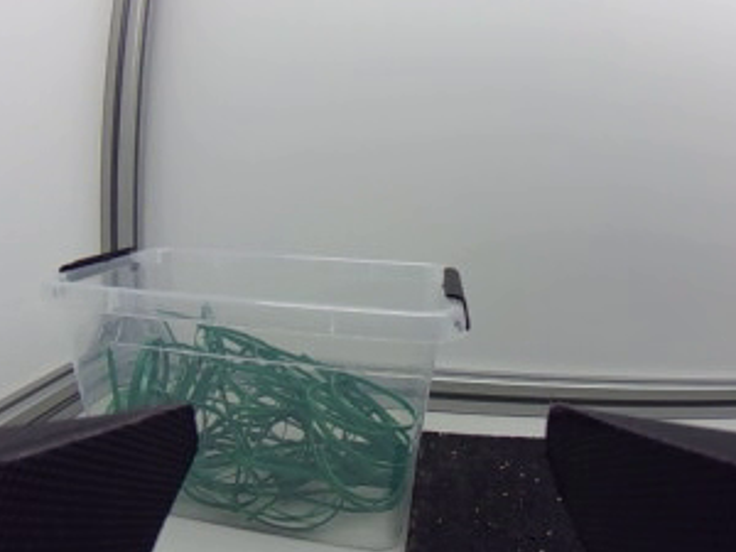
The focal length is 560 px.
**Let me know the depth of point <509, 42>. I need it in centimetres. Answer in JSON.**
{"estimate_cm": 57}

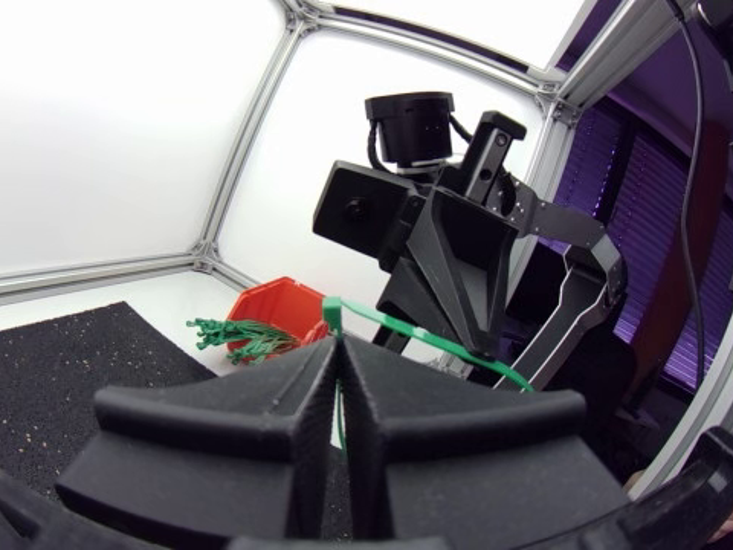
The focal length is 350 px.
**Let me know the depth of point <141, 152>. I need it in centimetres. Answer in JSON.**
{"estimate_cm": 56}

